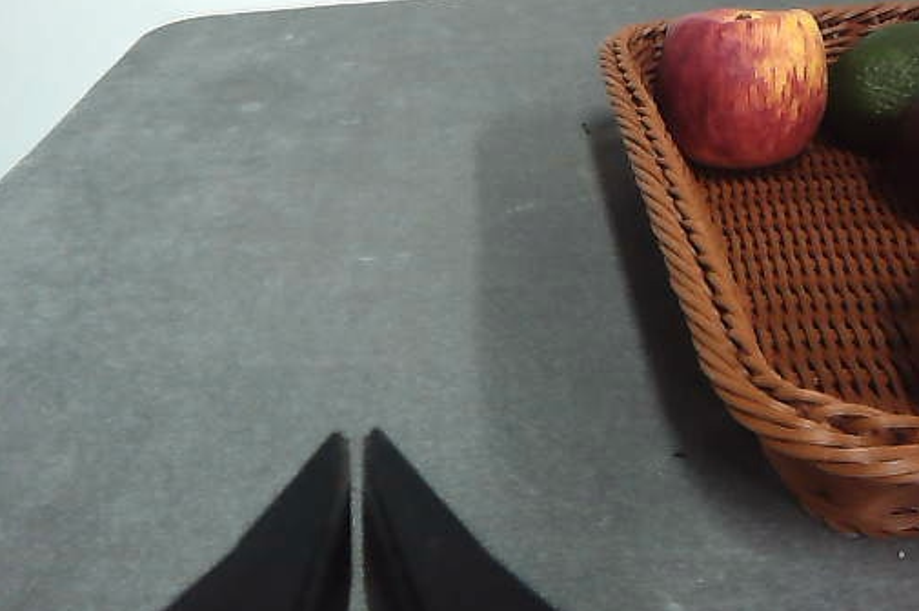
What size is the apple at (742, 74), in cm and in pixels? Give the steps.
Real size ≈ 6.7 cm
Edge pixels: (742, 10), (742, 168)
Apparent size = 168 - 10 = 158 px
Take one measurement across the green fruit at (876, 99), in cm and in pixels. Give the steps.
Real size ≈ 5.3 cm
Edge pixels: (876, 31), (876, 151)
Apparent size = 151 - 31 = 120 px
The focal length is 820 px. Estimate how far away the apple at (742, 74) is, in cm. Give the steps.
Distance from the camera = focal length · real size / apparent size = 820 · 6.7 / 158 = 34.8 cm
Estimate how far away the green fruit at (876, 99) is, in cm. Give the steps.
Distance from the camera = focal length · real size / apparent size = 820 · 5.3 / 120 = 36.2 cm
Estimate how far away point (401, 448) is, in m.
0.278
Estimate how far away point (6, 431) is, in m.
0.305
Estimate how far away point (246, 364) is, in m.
0.323
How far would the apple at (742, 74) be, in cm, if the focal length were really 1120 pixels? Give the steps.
Distance from the camera = focal length · real size / apparent size = 1120 · 6.7 / 158 = 47.5 cm
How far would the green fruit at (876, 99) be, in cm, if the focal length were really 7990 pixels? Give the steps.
Distance from the camera = focal length · real size / apparent size = 7990 · 5.3 / 120 = 352.9 cm
